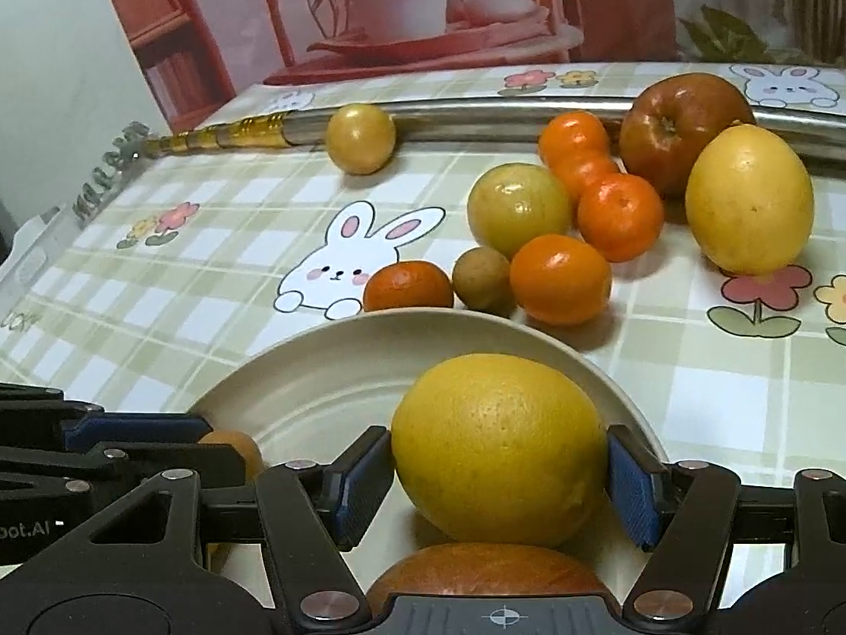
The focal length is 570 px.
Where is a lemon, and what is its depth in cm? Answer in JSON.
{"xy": [500, 448], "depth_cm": 11.9}
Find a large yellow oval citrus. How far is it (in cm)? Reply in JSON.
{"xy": [749, 198], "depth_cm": 19.7}
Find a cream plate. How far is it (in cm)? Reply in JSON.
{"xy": [310, 393], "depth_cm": 21.9}
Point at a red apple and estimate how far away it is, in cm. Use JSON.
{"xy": [677, 116], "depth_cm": 23.8}
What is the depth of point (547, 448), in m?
0.120
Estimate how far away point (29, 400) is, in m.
0.156
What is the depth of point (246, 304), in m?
0.290
